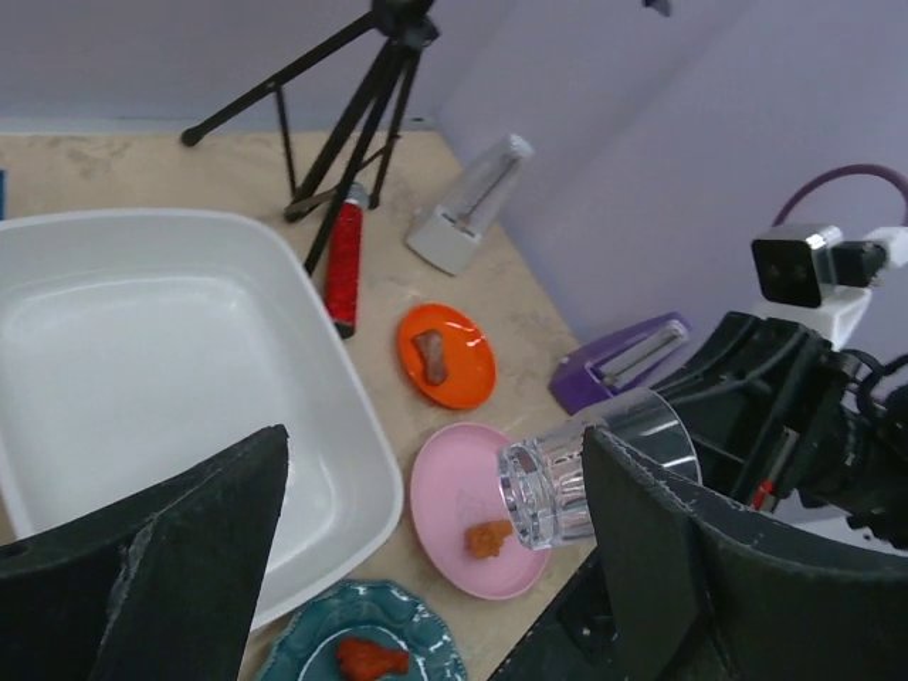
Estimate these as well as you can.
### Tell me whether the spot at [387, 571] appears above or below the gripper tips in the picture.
below

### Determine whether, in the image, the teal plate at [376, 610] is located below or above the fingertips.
below

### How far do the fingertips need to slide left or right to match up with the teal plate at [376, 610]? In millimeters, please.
left by 71

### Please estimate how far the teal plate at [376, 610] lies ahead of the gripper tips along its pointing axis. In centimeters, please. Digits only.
7.5

